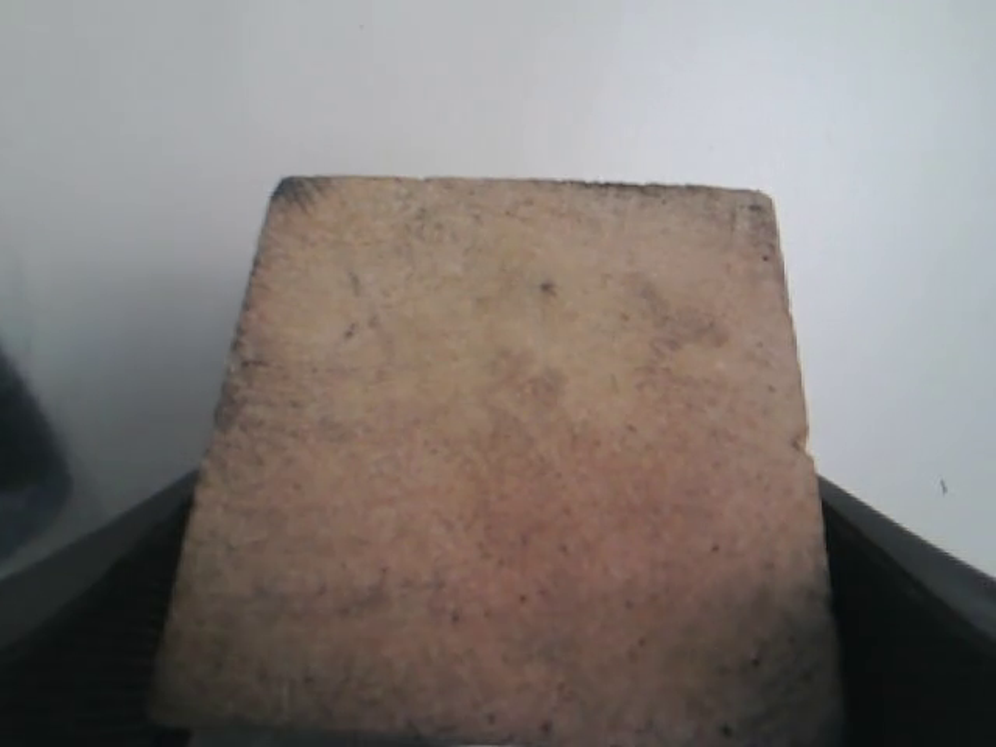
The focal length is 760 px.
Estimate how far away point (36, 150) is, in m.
0.210
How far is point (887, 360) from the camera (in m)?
0.229
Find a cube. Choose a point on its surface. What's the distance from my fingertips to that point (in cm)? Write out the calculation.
Where the fingertips would meet: pixel (507, 557), depth ≈ 12.0 cm
Cube: pixel (508, 469), depth ≈ 9.8 cm
Forward = object depth − fingertip depth = 9.8 − 12.0 = -2.2 cm
Right of the fingertips ≈ 0.0 cm
Down from the fingertips ≈ -1.8 cm
Total distance = √(forward² + right² + down²) = √((-2.2)² + 0.0² + (-1.8)²) = 2.8 cm
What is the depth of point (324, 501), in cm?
9.5
